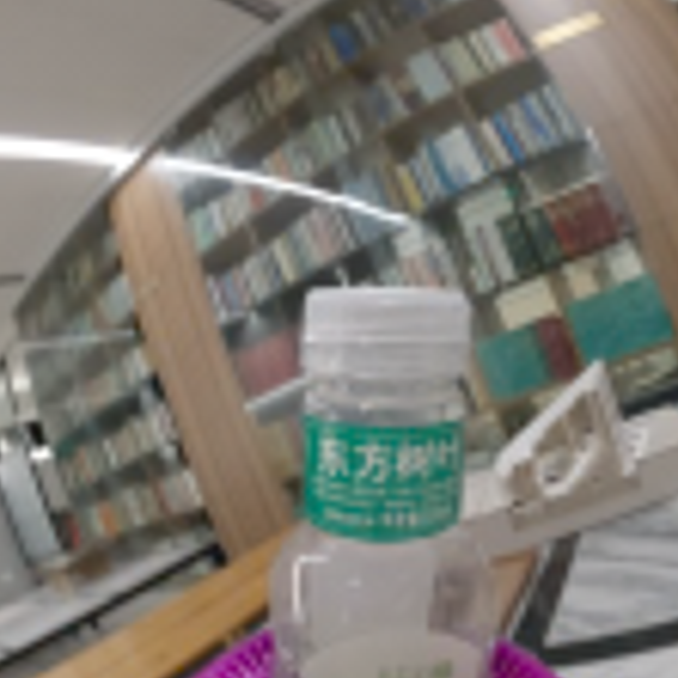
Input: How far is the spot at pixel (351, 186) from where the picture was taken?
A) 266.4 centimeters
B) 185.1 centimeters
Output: A
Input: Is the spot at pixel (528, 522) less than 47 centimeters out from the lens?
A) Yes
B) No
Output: B
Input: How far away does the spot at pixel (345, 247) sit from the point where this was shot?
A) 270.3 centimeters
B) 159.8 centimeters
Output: A
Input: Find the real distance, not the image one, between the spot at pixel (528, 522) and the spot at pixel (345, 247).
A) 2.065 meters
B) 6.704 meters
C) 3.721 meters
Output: A
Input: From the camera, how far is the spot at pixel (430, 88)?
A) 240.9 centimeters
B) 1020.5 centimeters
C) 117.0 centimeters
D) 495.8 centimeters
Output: A
